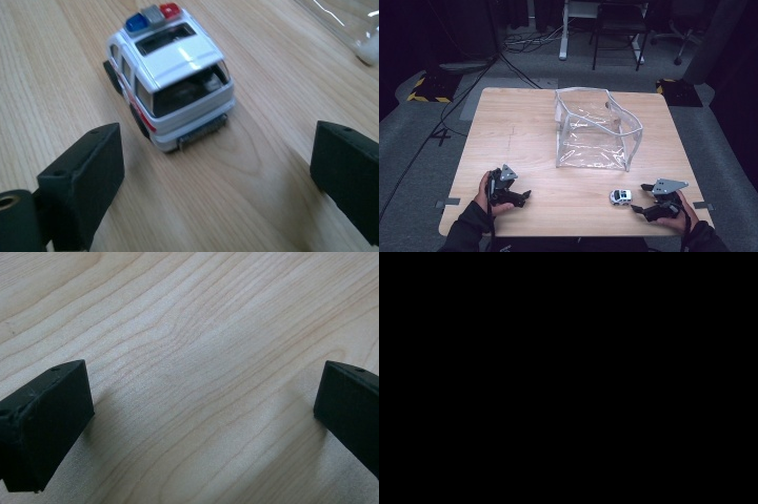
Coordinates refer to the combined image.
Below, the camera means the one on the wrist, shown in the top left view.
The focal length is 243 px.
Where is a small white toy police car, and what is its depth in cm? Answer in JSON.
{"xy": [170, 76], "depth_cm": 7.9}
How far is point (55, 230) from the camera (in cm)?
5.9
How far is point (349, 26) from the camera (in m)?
0.145
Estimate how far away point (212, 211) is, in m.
0.096
